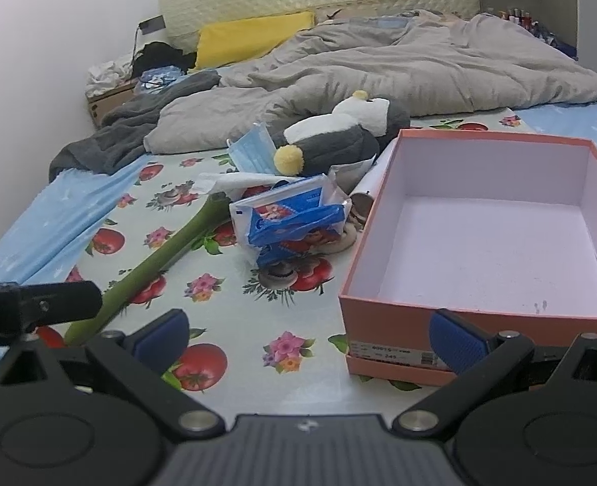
[request] From this vantage point, how far off is the spot at pixel <425, 194>?
[reply] about 57.7 centimeters
[request] Which is further into the scene, the spot at pixel <345, 183> or the spot at pixel <277, 66>?
[reply] the spot at pixel <277, 66>
[request] Of the two, the spot at pixel <224, 199> and the spot at pixel <401, 239>, which one is farther back?
[reply] the spot at pixel <224, 199>
[request] Depth order question: does the spot at pixel <12, 35> come after the spot at pixel <372, 152> going away from the camera?
[reply] yes
[request] From the spot at pixel <277, 66>, how far is the spot at pixel <401, 239>?
[reply] about 84.7 centimeters
